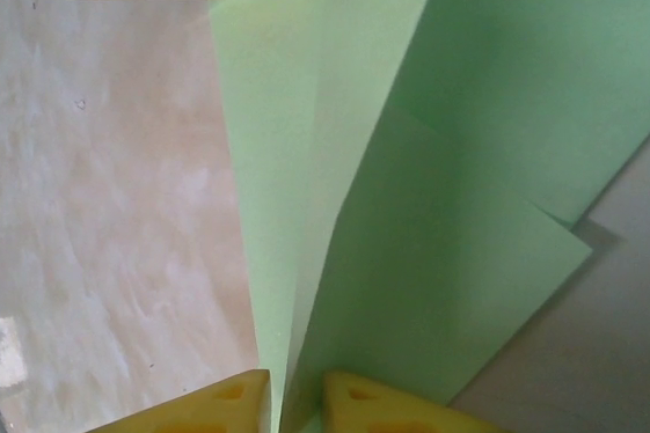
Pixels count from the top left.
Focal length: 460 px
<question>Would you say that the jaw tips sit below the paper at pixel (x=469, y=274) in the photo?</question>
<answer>yes</answer>
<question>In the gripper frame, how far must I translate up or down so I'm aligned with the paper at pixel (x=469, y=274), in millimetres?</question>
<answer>33 millimetres up</answer>
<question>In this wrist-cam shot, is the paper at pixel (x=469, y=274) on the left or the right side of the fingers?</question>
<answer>right</answer>
